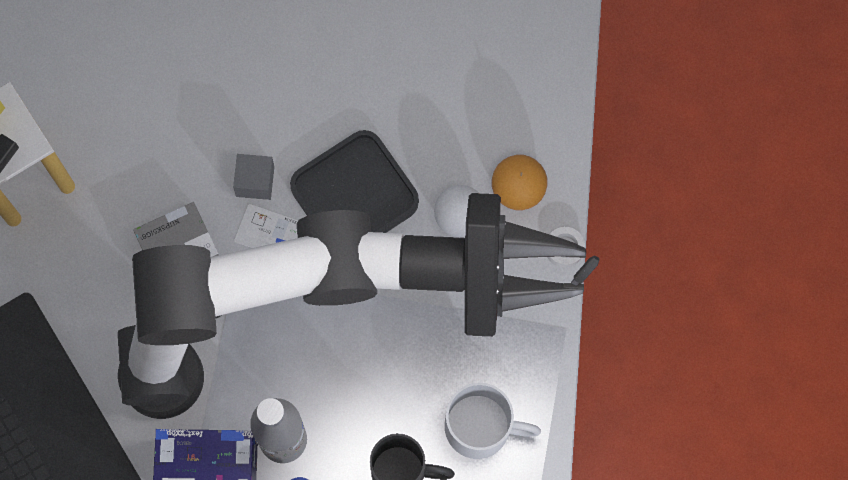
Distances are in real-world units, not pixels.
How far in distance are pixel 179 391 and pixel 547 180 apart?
1.767 ft

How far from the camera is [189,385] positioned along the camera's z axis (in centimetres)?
226.4

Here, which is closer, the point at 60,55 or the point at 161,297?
the point at 161,297

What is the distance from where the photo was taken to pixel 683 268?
9.794 ft

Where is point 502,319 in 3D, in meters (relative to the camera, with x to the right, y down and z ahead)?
(0.100, 0.101, 2.323)

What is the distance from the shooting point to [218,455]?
2200mm

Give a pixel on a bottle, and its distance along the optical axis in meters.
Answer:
(278,430), 2.103 meters

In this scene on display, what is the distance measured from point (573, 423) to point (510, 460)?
9.2 centimetres

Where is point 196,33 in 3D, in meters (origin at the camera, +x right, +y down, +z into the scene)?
(-0.300, -0.272, 2.413)

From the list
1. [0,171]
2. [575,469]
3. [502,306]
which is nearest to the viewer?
[502,306]

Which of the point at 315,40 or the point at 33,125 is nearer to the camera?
the point at 33,125

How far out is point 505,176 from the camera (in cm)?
230.6

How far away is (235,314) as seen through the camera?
2.321 meters

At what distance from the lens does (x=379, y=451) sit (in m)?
2.241

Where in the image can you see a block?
(253, 176)

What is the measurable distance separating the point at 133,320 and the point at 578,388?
88.2cm

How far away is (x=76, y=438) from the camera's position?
2270 millimetres

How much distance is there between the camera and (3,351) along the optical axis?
229.5 cm

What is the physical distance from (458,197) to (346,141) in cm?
17.6
